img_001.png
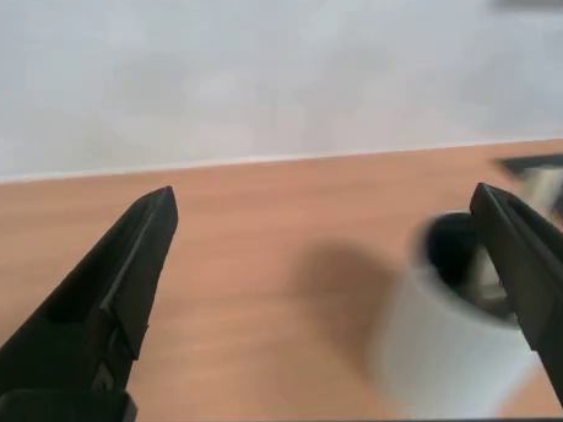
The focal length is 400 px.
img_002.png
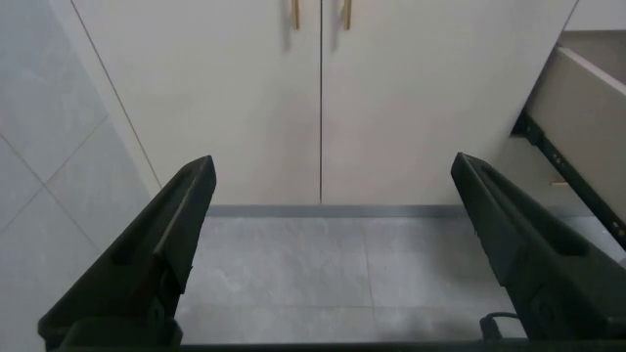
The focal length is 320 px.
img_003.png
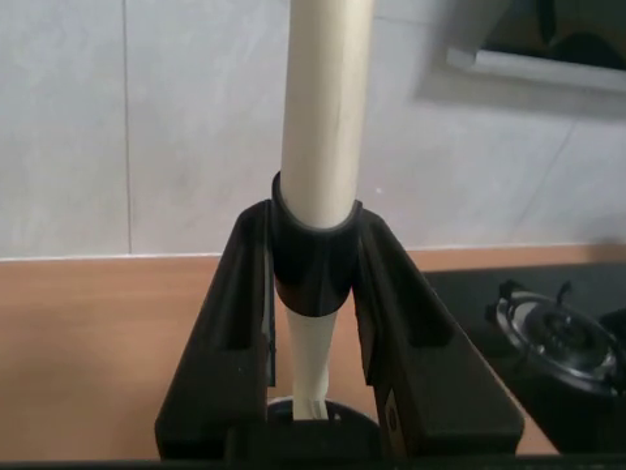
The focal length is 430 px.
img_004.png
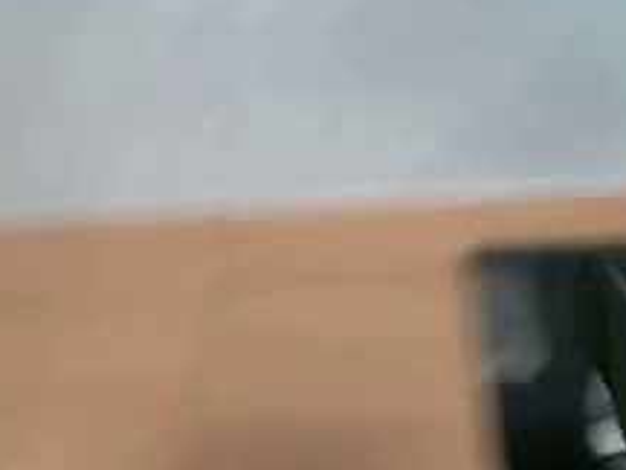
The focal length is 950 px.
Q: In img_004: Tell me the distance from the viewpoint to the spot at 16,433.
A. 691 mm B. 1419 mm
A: A
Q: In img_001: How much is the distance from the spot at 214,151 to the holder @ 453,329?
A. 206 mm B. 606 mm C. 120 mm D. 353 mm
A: B
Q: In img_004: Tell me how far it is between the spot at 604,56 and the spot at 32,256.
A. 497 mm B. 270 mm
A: A
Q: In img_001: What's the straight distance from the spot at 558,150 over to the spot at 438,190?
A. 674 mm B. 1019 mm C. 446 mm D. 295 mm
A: C
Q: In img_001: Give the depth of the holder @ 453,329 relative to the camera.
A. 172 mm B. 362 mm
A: B
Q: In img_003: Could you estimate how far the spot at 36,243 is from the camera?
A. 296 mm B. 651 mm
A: B
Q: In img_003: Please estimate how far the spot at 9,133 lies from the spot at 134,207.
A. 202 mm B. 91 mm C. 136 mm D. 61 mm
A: A
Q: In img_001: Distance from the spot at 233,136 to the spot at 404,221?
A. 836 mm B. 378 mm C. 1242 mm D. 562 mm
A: B
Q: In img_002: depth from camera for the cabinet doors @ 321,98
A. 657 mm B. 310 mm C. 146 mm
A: A
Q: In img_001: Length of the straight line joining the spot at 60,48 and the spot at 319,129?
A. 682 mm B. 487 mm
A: B
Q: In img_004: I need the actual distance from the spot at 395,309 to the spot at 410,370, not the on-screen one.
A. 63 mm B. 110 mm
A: A
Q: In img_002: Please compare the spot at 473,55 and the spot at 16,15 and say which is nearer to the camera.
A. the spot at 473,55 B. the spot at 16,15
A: B
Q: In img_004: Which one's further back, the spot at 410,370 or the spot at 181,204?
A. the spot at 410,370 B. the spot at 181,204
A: B
